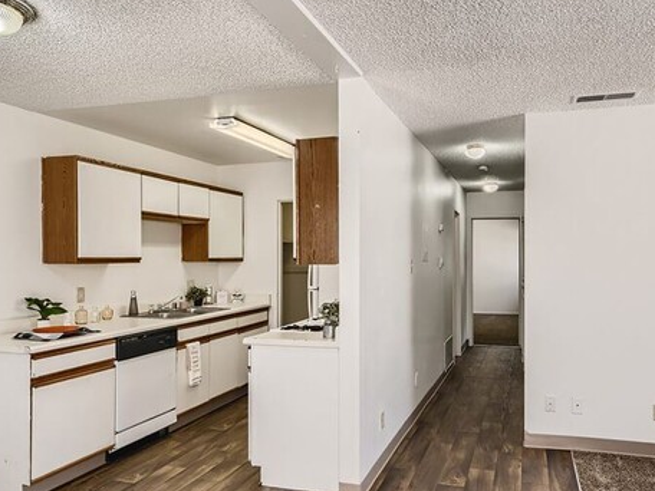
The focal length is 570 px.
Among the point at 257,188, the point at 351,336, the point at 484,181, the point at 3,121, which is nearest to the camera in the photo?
the point at 351,336

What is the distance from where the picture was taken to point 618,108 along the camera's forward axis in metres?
4.03

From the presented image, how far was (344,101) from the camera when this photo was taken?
336 cm

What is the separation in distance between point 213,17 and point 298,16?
37 cm

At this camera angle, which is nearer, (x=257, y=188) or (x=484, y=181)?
(x=257, y=188)

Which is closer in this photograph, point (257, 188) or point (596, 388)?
point (596, 388)

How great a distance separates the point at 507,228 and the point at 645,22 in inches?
425

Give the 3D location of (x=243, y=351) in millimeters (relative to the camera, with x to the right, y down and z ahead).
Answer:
(-822, 1036, 5580)

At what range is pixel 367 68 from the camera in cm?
319

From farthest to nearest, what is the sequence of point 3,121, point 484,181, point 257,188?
point 484,181 → point 257,188 → point 3,121

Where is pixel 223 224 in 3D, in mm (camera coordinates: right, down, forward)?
(-1070, -210, 5929)

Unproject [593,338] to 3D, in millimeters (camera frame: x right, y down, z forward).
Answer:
(1899, 662, 4041)

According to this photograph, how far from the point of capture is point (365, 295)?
3.39m

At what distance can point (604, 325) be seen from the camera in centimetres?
403

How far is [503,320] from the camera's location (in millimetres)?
11895

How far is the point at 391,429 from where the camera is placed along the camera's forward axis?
13.1 ft

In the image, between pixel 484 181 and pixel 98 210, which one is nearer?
pixel 98 210

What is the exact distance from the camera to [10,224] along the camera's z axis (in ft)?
12.8

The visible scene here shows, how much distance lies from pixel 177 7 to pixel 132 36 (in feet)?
1.44

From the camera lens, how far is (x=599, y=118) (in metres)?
4.09

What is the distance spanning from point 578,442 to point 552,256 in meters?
1.35

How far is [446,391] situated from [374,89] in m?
3.51

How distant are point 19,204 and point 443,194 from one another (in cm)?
426
